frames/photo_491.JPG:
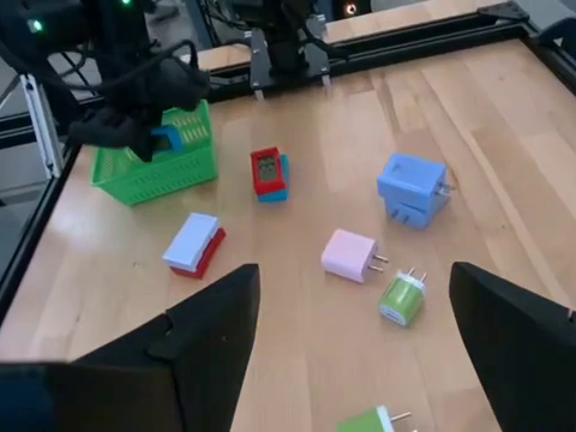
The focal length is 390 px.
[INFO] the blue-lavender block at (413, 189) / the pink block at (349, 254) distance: 9cm
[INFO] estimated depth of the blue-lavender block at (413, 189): 37cm
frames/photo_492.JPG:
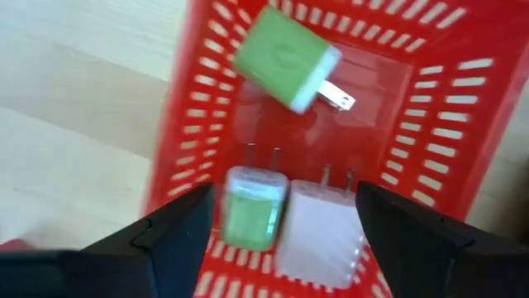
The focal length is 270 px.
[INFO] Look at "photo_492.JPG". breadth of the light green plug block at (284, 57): 4cm
